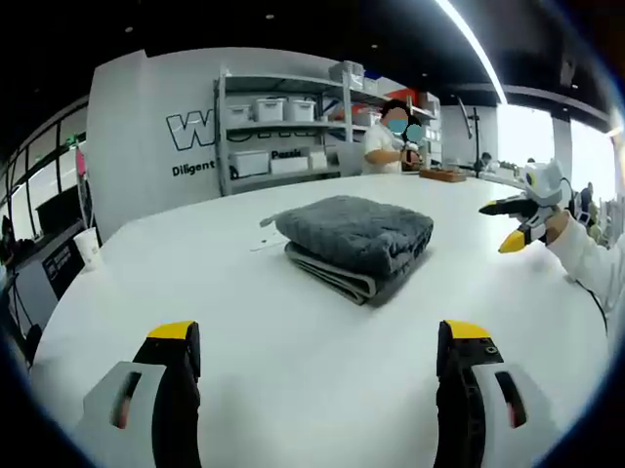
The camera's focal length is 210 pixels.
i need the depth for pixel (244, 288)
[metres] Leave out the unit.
0.238
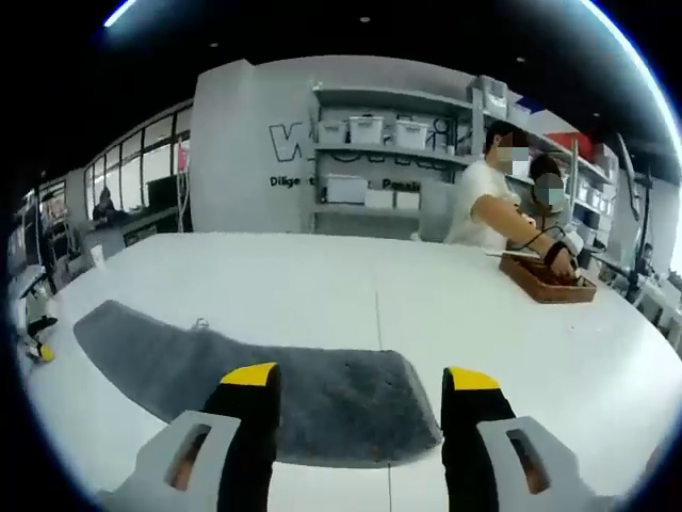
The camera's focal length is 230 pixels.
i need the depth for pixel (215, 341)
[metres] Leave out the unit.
0.284
